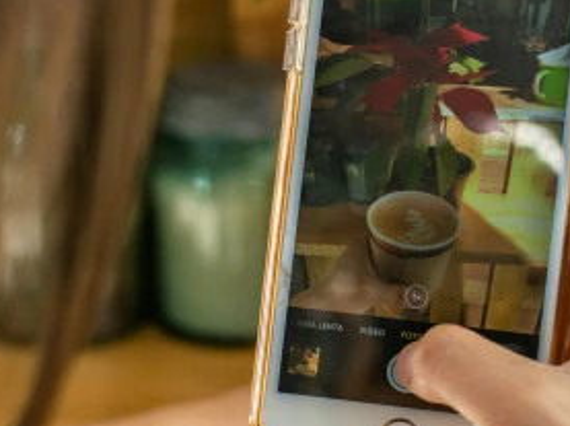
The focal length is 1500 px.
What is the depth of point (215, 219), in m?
0.691
